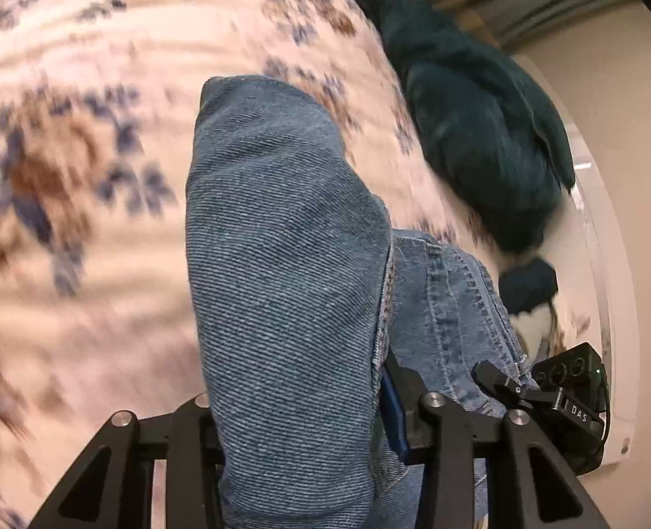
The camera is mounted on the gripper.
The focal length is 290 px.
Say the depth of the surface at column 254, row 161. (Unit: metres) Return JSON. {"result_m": 0.08}
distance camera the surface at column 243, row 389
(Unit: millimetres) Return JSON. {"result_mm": 64}
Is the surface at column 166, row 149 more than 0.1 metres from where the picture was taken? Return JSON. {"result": true}
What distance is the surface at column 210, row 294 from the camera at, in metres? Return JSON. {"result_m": 0.07}
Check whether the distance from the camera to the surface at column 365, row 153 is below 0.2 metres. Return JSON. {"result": false}
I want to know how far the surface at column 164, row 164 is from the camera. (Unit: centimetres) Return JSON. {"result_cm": 24}
